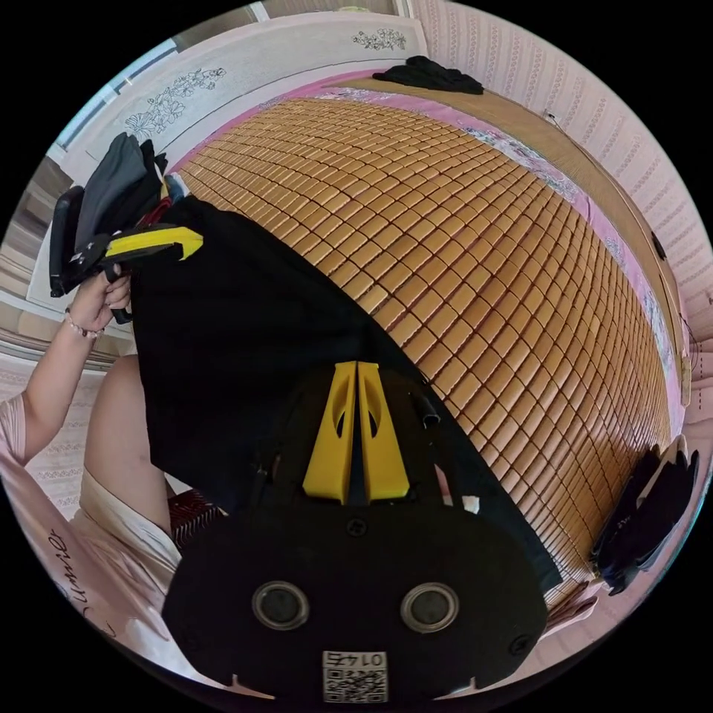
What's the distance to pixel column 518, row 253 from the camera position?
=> 21.1 centimetres
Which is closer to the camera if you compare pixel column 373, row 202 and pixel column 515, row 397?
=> pixel column 515, row 397
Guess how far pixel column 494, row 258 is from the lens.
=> 21.4 centimetres
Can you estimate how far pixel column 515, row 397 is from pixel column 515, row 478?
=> 9.5 centimetres
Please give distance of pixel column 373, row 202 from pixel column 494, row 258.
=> 17.5 centimetres
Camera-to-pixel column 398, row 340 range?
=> 21.1 centimetres
